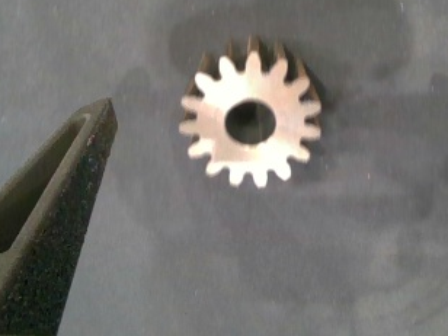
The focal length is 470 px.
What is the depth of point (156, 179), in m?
0.174
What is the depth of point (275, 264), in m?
0.191
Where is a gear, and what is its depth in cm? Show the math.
Position in the image: (252, 93)
Edge pixels: (194, 136), (315, 90)
Span in pixels = √((315 − 194)² + (136 − 90)²) = 129 px
Physical span ≈ 3.9 cm
Depth = focal length × physical span / span in pixels = 470 × 3.9 / 129 = 14.2 cm
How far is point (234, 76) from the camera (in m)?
0.133
